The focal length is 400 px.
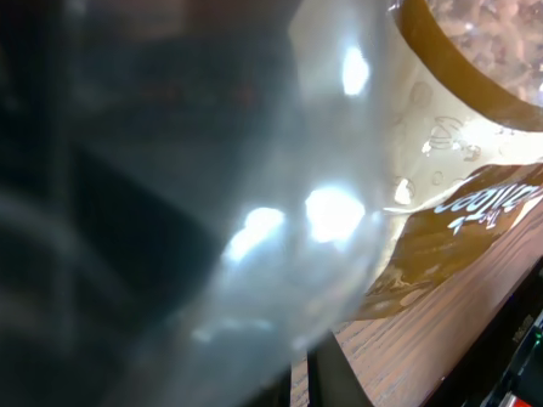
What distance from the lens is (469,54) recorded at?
0.08 m

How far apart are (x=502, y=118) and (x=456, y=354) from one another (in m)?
0.25

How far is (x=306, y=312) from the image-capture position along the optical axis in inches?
3.96

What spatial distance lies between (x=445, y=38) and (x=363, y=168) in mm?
32

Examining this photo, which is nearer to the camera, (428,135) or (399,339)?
(428,135)

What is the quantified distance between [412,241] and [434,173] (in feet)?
0.07

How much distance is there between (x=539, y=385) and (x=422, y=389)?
147 millimetres

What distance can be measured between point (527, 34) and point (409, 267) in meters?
0.06

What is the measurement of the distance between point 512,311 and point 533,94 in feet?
1.12

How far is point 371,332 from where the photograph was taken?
0.14 metres

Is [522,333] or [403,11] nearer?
[403,11]

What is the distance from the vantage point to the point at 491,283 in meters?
0.27

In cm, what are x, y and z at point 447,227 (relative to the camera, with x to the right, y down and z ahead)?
(4.7, 0.6, 10.2)

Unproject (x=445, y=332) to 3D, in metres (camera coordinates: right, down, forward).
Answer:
(0.103, 0.076, 0.226)

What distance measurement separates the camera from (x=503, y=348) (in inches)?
12.40

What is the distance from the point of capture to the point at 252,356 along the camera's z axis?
0.09 metres

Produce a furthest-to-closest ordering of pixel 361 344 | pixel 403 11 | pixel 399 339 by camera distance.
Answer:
pixel 399 339 > pixel 361 344 > pixel 403 11

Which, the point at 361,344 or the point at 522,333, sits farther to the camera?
the point at 522,333

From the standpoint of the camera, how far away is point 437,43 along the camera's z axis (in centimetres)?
7.6

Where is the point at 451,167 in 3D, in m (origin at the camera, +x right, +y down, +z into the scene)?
(0.041, -0.008, 0.088)

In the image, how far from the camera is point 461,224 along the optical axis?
0.10 m

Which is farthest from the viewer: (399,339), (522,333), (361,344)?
(522,333)

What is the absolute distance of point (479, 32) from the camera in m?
0.08
